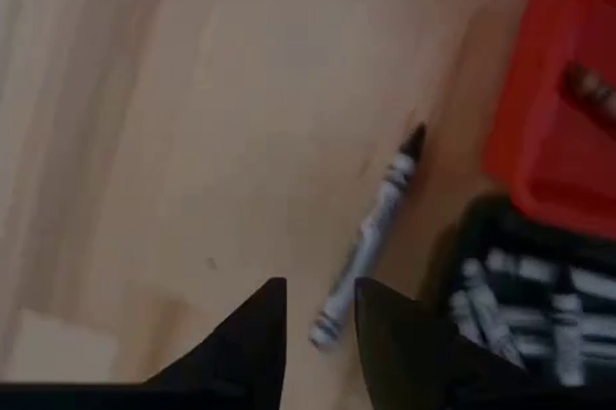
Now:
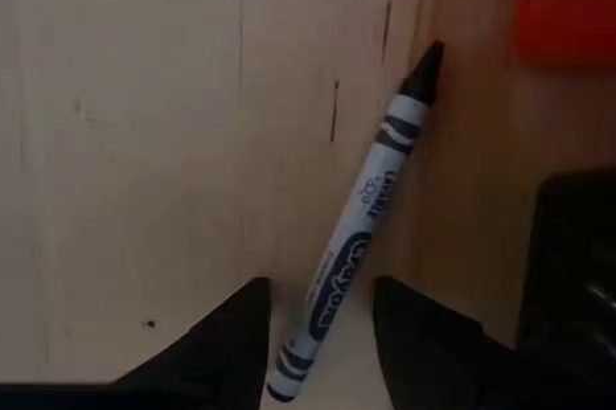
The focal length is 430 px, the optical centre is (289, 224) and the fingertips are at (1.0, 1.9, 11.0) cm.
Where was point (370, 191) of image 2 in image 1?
[378, 212]
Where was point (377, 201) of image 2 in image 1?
[380, 219]
